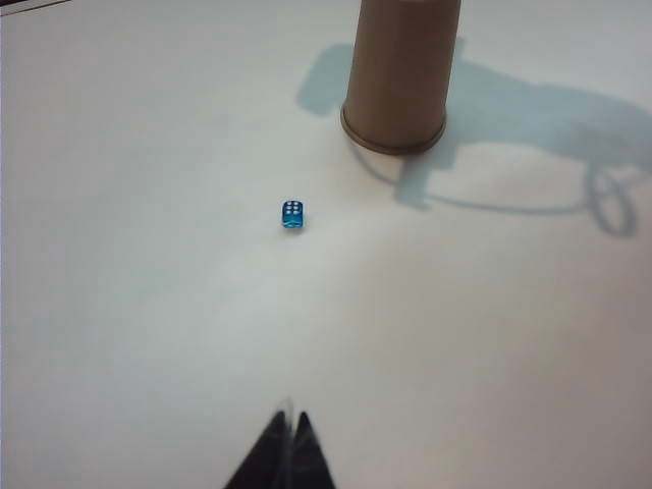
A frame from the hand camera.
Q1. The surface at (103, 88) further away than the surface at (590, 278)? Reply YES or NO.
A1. YES.

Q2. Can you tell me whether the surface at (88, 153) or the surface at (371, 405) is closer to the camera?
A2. Between the surface at (88, 153) and the surface at (371, 405), the lens is nearest to the surface at (371, 405).

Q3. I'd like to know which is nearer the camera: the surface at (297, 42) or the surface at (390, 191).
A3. Between the surface at (390, 191) and the surface at (297, 42), the nearer to the camera turns out to be the surface at (390, 191).

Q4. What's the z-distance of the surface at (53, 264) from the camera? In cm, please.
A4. The camera is separated from the surface at (53, 264) by 25.1 centimeters.

